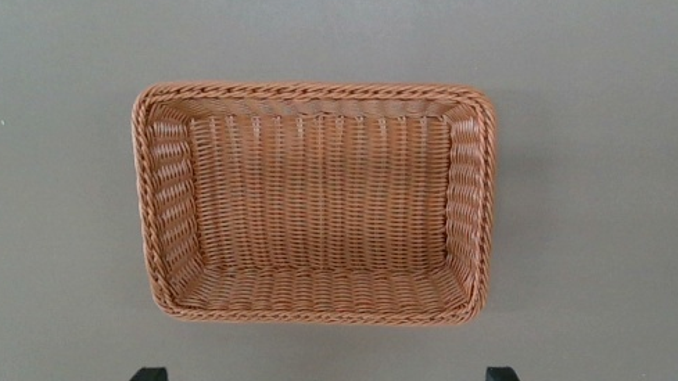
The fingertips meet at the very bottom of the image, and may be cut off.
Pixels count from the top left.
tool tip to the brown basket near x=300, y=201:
42 centimeters
